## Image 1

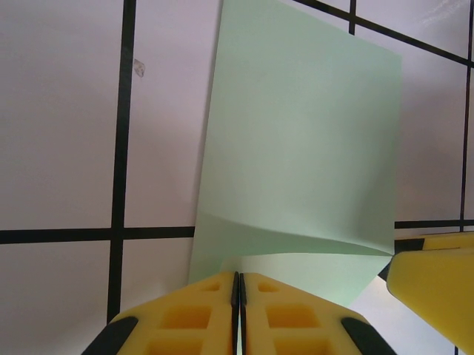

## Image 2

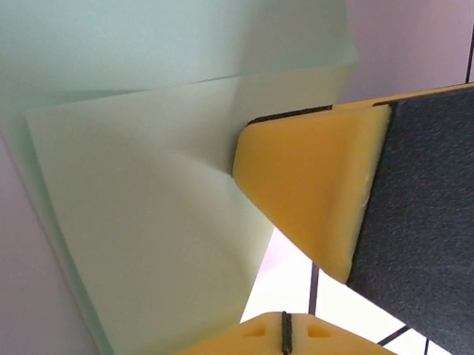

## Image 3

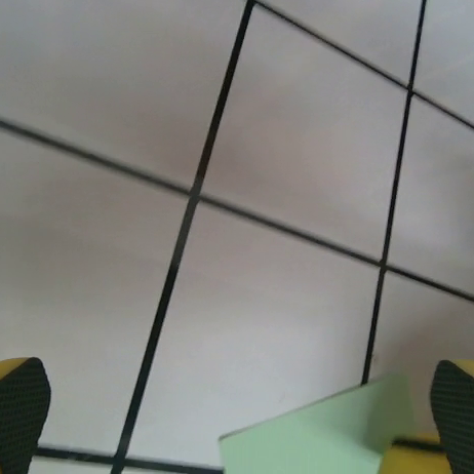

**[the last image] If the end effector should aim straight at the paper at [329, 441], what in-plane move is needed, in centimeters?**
Go 3.9 cm right and 8.6 cm down.

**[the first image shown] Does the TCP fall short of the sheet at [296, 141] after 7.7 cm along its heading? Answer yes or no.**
No

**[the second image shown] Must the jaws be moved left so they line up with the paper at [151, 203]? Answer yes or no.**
Yes

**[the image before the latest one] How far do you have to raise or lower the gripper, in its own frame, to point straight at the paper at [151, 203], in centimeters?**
I'd say 3.4 cm up.

